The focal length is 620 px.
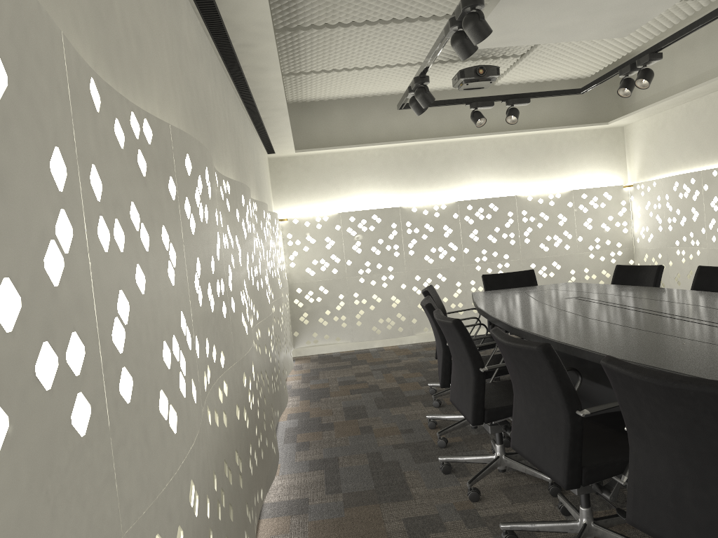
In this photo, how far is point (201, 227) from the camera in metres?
1.60

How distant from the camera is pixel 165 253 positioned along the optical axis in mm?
1213

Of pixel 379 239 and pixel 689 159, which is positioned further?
pixel 379 239

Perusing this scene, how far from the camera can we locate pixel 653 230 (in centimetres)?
600

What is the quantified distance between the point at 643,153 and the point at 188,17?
5.27 meters

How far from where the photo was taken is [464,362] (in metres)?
2.60

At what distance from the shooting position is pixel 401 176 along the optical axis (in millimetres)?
6338

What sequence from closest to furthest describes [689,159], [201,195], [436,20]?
[201,195] < [436,20] < [689,159]

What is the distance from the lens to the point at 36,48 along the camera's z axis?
67 centimetres

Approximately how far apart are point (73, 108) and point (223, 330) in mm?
1151

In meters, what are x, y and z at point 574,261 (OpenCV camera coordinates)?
(2.20, -0.08, 6.36)

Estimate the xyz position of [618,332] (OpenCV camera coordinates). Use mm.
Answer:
(1005, 246, 2412)

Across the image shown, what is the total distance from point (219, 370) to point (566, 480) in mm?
1073

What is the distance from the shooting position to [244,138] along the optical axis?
3.82 metres

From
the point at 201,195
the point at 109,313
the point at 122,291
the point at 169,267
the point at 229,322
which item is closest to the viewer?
the point at 109,313

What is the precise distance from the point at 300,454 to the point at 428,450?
0.68 m

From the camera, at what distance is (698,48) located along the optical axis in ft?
17.0

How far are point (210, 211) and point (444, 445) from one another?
201 cm

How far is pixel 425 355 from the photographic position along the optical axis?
571 cm

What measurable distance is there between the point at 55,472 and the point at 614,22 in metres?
3.58

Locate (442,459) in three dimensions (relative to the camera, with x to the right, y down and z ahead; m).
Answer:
(0.39, 0.88, 2.86)

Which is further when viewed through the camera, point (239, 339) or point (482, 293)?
point (482, 293)

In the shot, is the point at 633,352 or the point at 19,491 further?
the point at 633,352
